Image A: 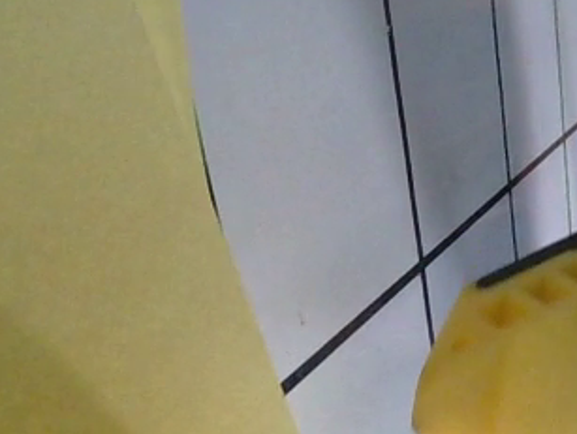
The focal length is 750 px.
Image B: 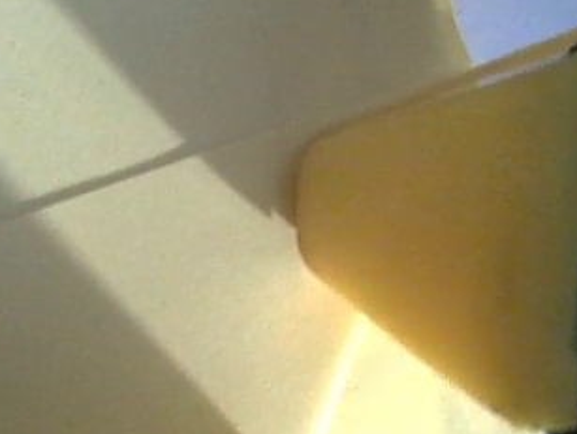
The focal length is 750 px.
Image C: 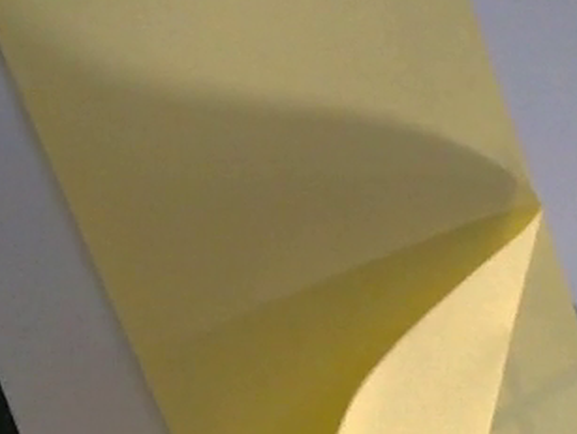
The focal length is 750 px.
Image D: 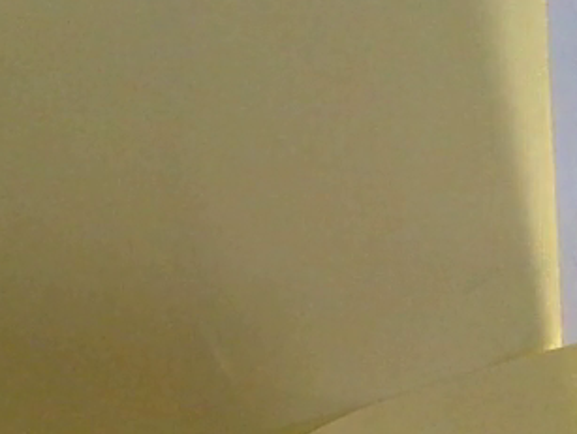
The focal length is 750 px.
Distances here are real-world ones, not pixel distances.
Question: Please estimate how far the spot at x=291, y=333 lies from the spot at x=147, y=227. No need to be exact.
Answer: 2 centimetres

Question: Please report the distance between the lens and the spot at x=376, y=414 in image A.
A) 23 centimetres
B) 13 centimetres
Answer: A) 23 centimetres

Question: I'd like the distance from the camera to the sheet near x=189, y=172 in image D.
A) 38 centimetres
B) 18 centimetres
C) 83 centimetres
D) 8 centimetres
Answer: D) 8 centimetres

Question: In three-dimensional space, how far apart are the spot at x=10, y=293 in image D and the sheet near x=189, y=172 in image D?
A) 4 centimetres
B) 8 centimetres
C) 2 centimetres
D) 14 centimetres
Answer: C) 2 centimetres

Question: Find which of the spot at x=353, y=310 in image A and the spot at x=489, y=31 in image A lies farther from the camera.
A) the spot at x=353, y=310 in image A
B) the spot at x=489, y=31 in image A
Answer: B) the spot at x=489, y=31 in image A

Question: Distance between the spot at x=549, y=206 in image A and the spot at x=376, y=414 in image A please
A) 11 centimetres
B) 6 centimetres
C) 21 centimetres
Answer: C) 21 centimetres

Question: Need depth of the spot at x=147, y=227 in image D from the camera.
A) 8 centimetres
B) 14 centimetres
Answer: A) 8 centimetres

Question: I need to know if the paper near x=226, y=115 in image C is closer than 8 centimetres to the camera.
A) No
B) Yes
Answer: A) No

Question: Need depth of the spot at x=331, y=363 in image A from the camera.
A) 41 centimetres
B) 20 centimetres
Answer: B) 20 centimetres

